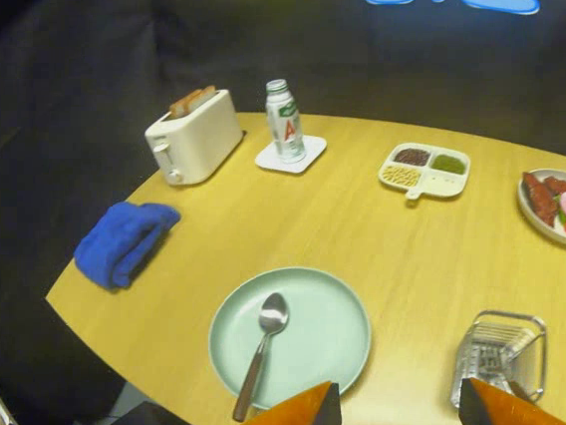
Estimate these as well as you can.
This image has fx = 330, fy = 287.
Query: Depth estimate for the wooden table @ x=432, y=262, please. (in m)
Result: 0.412
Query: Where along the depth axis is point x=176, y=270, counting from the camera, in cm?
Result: 53.8
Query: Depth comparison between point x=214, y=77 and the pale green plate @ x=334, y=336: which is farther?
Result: point x=214, y=77
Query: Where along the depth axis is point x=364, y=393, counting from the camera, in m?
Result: 0.296
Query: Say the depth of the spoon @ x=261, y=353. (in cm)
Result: 35.0
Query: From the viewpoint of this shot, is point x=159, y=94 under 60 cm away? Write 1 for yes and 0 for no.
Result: 0
